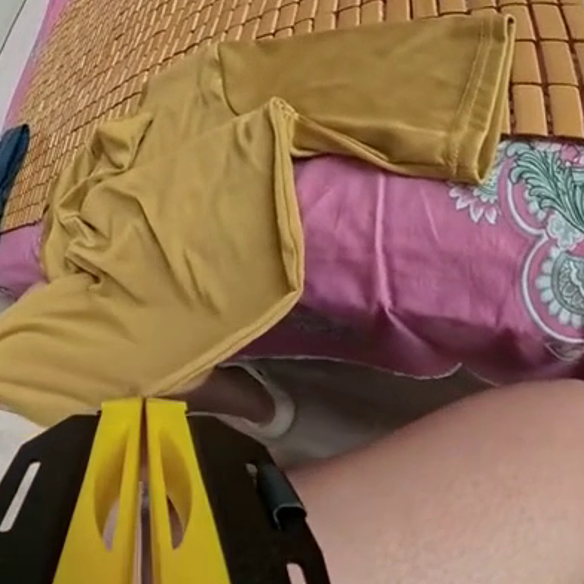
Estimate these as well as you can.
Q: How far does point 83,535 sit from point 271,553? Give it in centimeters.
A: Roughly 3.6 centimeters.
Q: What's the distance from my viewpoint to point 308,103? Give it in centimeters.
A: Roughly 33.5 centimeters.
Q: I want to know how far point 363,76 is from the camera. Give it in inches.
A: Roughly 12.3 inches.
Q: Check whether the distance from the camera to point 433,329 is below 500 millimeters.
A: Yes.
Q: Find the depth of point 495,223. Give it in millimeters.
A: Roughly 235 millimeters.
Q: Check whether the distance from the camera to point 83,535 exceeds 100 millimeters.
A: No.
